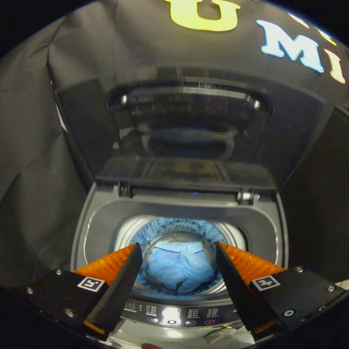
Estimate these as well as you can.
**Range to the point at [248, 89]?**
~13.4 centimetres

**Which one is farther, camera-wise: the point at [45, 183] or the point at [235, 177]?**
the point at [45, 183]

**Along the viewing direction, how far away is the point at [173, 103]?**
~15.9 centimetres

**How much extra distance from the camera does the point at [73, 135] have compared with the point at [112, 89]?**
~5.3 centimetres

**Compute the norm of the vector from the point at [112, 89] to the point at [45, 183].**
~55.0 centimetres

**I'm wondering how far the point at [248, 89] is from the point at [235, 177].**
~15.7 centimetres

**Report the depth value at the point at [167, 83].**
~14.1 centimetres

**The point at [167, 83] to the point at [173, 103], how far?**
~2.8 centimetres

